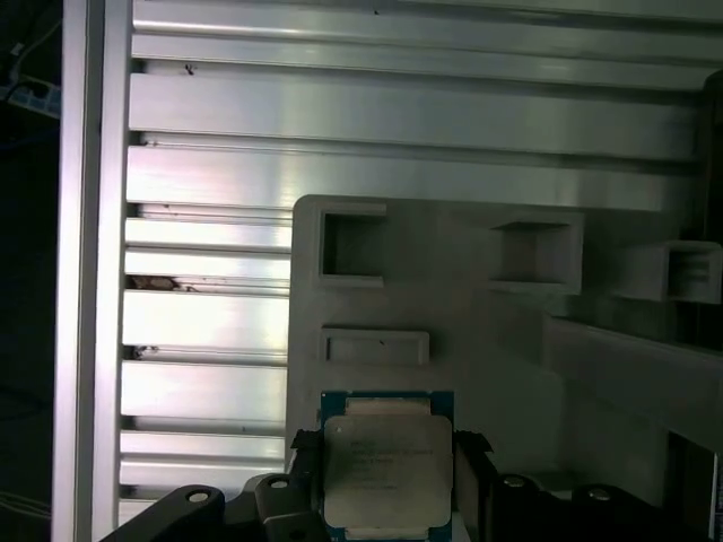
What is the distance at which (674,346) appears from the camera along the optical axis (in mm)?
153

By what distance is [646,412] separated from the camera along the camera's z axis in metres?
0.164

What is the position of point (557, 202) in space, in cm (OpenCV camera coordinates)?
(11.0, -4.2, 25.0)

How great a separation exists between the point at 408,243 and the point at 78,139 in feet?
0.622

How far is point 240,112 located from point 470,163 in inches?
5.14

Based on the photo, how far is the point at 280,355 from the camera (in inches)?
9.83

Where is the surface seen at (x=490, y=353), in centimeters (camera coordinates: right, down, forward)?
(7.2, 4.3, 24.7)

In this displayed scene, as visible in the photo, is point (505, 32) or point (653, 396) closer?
point (653, 396)

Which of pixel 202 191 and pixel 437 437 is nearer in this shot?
pixel 437 437

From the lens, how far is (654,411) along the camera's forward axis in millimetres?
159

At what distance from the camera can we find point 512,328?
0.247 metres

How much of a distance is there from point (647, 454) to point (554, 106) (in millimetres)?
205

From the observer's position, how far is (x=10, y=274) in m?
1.026

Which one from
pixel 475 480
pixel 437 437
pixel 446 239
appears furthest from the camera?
pixel 446 239

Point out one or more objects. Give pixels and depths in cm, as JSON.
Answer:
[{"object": "cpu", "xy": [384, 472], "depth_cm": 14.2}, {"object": "ribbed aluminium table", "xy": [205, 158], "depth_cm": 24.5}, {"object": "grey fixture tray", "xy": [486, 328], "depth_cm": 24.6}]

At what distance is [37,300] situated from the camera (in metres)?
1.033

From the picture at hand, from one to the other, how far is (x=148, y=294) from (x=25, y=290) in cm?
102.7

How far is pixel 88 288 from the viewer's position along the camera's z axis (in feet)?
0.807
